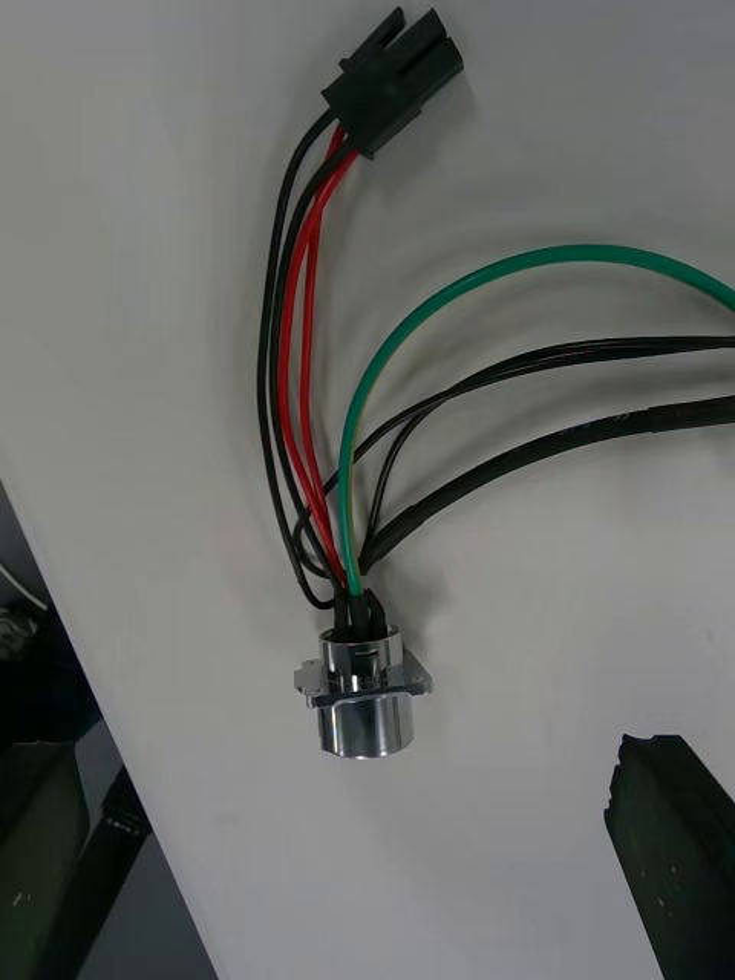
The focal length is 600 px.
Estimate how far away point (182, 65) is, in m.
0.125
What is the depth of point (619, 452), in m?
0.138
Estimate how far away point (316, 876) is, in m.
0.224
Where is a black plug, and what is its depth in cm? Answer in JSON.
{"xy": [383, 83], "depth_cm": 11.1}
